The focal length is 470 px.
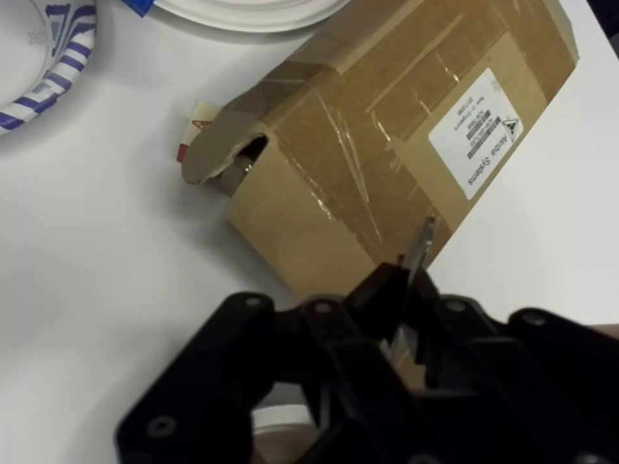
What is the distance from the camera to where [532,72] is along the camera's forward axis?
32.8 centimetres

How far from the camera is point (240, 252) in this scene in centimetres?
28.6

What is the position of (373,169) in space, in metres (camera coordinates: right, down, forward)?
(0.034, -0.033, 0.253)

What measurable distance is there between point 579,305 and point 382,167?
223 mm

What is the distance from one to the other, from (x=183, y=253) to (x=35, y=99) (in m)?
0.107

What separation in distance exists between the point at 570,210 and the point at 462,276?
124 mm

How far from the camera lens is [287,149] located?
0.227 m

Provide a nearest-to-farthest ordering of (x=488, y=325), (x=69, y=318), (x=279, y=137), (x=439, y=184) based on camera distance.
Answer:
(x=488, y=325)
(x=279, y=137)
(x=69, y=318)
(x=439, y=184)

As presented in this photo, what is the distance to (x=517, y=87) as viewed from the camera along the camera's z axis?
0.318 metres

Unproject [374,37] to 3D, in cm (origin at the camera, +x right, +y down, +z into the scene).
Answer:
(3.6, -10.7, 25.9)

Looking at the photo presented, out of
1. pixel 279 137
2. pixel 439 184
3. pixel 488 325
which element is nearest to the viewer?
pixel 488 325

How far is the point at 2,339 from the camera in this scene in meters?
0.235

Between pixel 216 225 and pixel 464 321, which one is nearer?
pixel 464 321

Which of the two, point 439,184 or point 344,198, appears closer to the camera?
point 344,198

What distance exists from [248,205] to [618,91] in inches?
15.54

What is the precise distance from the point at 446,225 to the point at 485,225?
0.088m

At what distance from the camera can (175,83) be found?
11.58 inches

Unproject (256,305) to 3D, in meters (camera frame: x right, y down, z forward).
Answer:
(-0.014, 0.020, 0.127)

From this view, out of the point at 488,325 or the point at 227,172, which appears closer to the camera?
the point at 488,325

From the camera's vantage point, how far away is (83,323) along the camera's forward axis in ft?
0.816

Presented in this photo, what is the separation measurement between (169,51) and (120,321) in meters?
0.169

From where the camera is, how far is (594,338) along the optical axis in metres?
0.113

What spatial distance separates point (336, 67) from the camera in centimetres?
24.5
